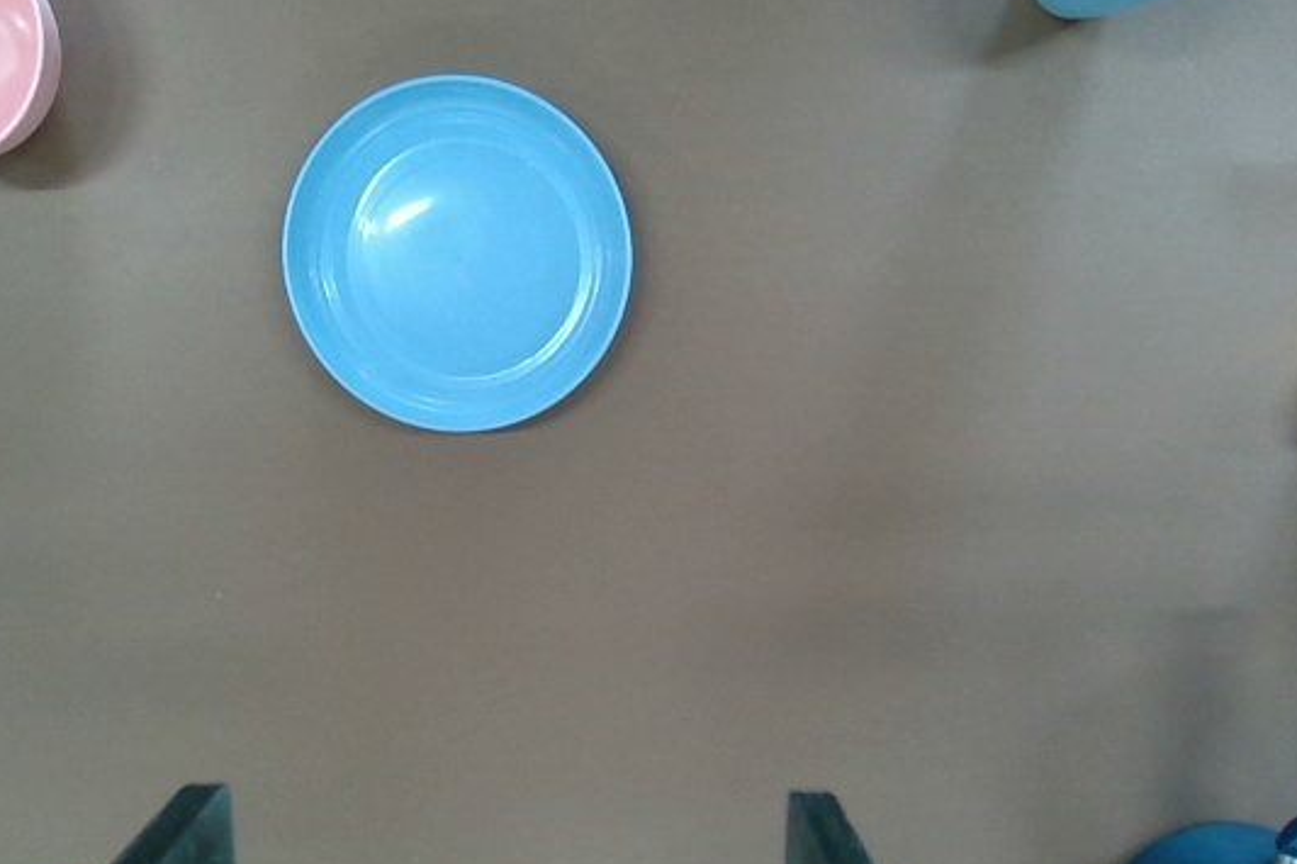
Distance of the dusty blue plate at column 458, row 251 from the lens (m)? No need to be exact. 0.56m
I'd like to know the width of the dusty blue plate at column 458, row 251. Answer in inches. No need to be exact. 8in
